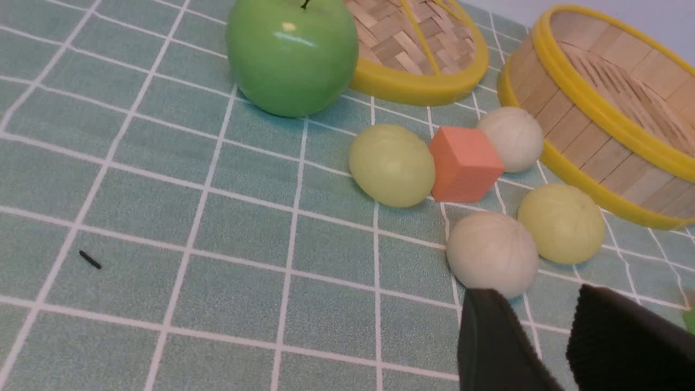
Prompt: I'd like the distance from the camera to the yellow-green bun seen at <562, 222>. Roughly is fine. Tell me briefly.
Response: Looks like 31 cm.

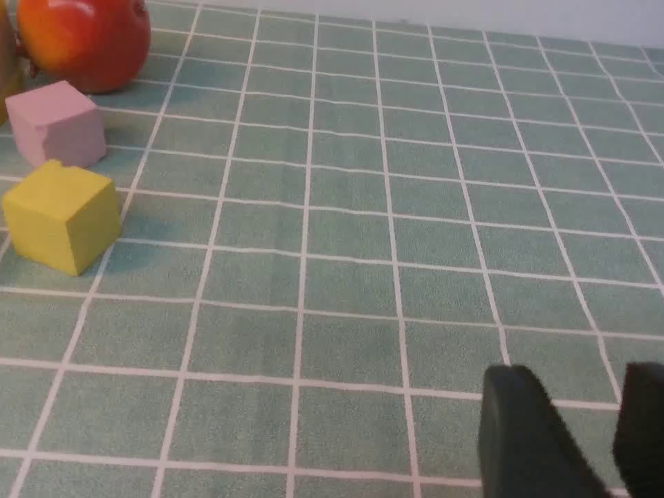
Prompt: I'd like the distance from the camera to the point at <68, 70>. Roughly is fine. Tell me briefly.
Response: Looks like 38 cm.

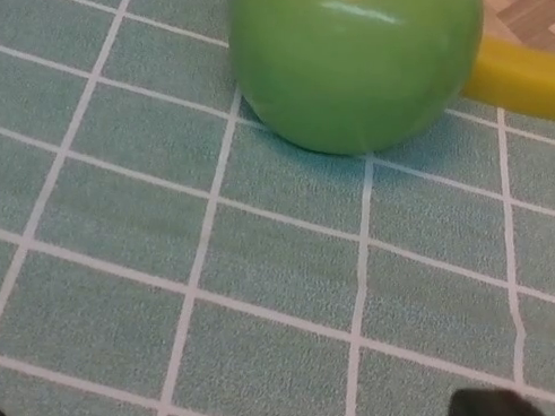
Prompt: I'd like the distance from the camera to the point at <482, 228>. Roughly is fine. Tell me briefly.
Response: Looks like 34 cm.

